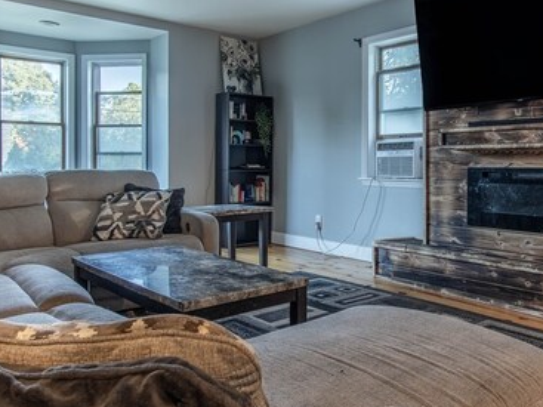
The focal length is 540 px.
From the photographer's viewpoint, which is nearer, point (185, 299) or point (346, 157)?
point (185, 299)

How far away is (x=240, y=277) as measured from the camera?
2.35m

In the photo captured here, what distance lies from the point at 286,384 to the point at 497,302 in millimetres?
2712

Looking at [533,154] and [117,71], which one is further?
[117,71]

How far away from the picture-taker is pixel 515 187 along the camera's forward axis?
143 inches

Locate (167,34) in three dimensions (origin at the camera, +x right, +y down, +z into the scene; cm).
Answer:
(-110, -183, 597)

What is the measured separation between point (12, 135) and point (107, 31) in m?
1.50

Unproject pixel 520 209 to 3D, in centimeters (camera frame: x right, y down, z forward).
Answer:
(175, 4, 362)

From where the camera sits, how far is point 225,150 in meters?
6.14

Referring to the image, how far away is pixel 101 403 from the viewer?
0.61m

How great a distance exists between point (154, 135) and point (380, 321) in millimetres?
5069

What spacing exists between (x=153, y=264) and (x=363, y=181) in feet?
9.69

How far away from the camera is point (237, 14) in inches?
219

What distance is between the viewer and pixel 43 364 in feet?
2.34

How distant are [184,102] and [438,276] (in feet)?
11.7

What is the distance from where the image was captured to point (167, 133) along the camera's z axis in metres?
6.01

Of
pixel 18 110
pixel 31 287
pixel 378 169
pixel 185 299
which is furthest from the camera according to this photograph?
pixel 18 110

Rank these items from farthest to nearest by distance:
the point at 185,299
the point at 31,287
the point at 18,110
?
the point at 18,110 > the point at 31,287 > the point at 185,299

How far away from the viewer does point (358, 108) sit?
5.27 m

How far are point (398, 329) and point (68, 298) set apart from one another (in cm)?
139

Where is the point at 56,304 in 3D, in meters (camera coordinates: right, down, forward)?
(-0.84, 0.40, 2.21)

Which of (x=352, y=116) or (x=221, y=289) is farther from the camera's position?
(x=352, y=116)

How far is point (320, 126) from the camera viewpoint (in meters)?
5.76
